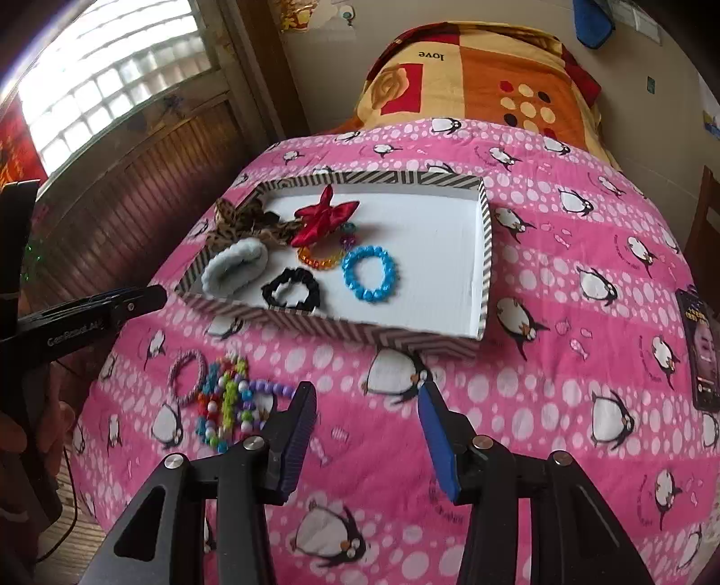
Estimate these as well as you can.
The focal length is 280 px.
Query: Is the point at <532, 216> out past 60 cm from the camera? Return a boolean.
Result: false
